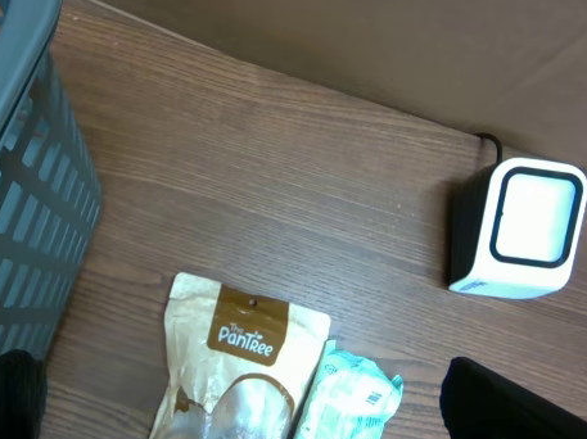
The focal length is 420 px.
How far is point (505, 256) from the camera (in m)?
0.36
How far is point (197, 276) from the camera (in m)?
0.40
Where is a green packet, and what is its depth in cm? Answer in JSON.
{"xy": [355, 398], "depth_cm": 37.4}
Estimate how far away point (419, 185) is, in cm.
44.6
